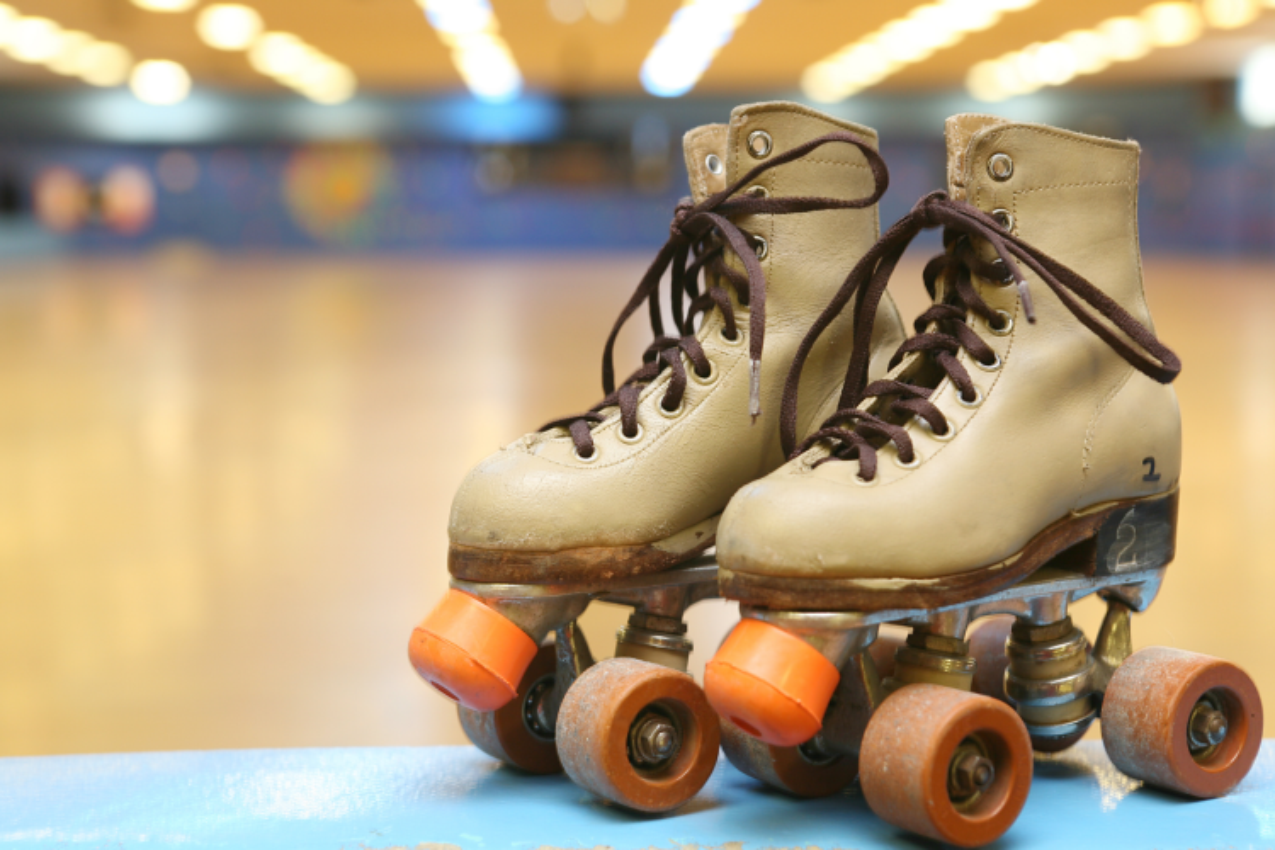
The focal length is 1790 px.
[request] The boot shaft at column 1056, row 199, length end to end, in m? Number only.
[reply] 0.114
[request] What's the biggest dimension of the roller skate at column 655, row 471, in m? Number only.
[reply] 0.286
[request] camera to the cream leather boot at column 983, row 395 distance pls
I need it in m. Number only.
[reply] 0.683
